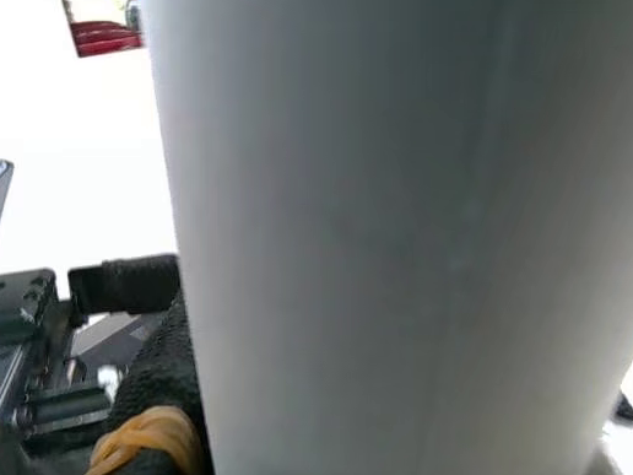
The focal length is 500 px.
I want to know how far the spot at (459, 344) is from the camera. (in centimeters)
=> The camera is 4.7 centimeters from the spot at (459, 344).
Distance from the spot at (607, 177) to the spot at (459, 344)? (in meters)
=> Roughly 0.019 meters in a straight line.
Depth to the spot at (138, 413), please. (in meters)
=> 0.064 meters.
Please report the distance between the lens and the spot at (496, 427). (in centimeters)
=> Approximately 5.3 centimeters.
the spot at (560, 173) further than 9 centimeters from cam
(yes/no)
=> no
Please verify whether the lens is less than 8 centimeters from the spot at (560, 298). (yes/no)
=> yes
